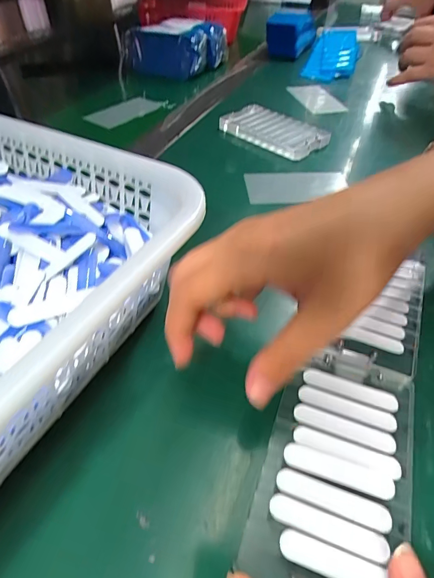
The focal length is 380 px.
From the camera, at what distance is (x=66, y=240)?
243mm

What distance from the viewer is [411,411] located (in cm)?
20.6

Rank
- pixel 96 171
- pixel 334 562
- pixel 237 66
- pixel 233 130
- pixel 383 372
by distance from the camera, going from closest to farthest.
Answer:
pixel 334 562 → pixel 383 372 → pixel 96 171 → pixel 233 130 → pixel 237 66

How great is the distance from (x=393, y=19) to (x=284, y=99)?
0.51 meters

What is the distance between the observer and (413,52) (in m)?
0.53

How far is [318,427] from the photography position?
19.8 cm

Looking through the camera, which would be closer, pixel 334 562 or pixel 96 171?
pixel 334 562

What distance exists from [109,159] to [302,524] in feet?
0.78

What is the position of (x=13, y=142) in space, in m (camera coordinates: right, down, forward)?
(-0.153, -0.110, 0.284)

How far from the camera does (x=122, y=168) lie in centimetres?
25.2

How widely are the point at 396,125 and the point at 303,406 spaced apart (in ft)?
1.49

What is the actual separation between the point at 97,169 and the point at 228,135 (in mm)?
251

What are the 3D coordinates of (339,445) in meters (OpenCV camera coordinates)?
(0.062, 0.079, 0.191)

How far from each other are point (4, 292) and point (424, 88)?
596mm

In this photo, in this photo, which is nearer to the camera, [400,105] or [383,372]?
[383,372]

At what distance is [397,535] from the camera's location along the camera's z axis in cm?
16.5

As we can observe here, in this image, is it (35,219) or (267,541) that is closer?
(267,541)

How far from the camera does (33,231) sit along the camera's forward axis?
0.781ft

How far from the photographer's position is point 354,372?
0.23 meters

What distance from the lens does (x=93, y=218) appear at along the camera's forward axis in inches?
9.95

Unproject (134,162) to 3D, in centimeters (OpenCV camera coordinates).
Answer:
(-5.4, -8.4, 25.0)

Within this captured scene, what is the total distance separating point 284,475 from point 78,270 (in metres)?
0.16

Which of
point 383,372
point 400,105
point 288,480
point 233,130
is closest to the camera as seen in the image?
point 288,480
